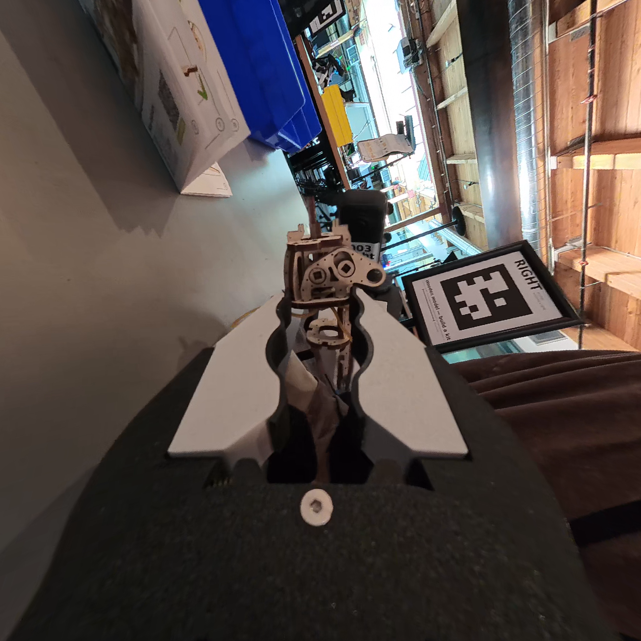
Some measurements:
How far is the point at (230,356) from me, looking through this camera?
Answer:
Approximately 0.091 meters.
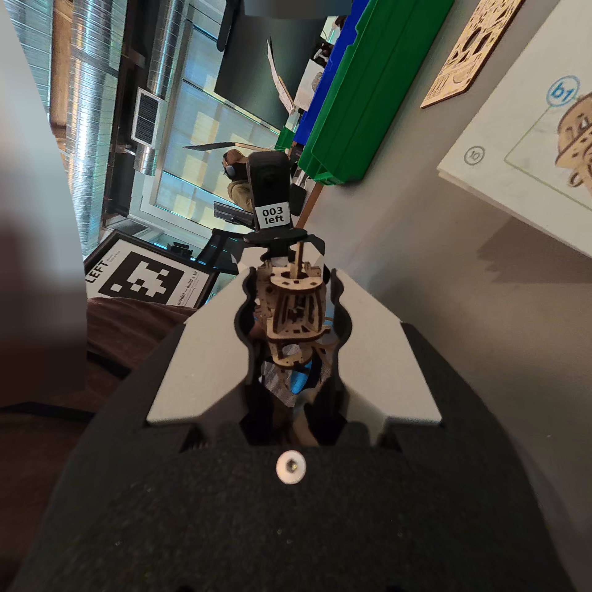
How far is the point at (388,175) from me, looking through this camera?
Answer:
Approximately 0.346 meters.
